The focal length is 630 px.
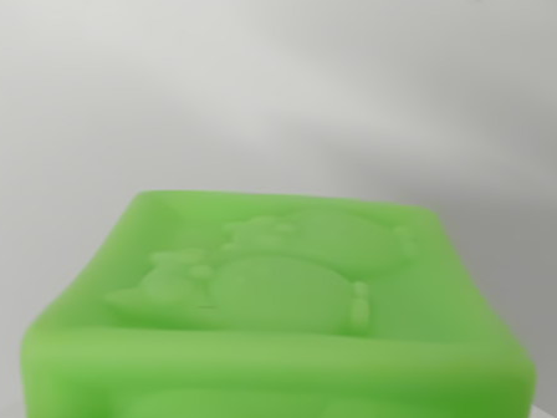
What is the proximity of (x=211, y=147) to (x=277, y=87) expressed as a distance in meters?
0.030

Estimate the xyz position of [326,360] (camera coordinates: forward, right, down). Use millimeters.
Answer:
(70, 5, 17)

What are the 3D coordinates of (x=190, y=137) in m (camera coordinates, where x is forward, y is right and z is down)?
(0.212, -0.029, -0.024)

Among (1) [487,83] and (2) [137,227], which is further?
(1) [487,83]

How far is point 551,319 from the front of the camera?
231 millimetres

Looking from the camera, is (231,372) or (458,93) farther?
(458,93)

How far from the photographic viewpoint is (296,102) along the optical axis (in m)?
0.208

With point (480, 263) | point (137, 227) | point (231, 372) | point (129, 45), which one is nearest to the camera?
point (231, 372)

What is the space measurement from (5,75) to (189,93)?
59mm

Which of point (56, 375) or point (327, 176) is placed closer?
point (56, 375)

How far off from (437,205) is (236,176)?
2.77 inches

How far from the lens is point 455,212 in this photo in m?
0.219

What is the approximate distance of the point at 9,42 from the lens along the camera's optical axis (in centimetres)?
20.4

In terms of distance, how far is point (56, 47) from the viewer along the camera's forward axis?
8.03 inches

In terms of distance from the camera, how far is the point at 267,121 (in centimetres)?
21.0

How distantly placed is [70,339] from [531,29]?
18.1 cm

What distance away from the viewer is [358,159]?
214 mm

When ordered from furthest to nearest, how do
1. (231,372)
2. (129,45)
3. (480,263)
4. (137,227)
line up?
(480,263) > (129,45) > (137,227) > (231,372)

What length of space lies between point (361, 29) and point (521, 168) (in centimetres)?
7.3

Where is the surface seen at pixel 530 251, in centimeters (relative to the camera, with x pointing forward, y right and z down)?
(22.3, 8.9, 1.5)

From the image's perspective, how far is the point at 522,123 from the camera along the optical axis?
0.209 metres

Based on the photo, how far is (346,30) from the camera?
20.1cm

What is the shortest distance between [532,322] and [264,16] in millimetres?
145
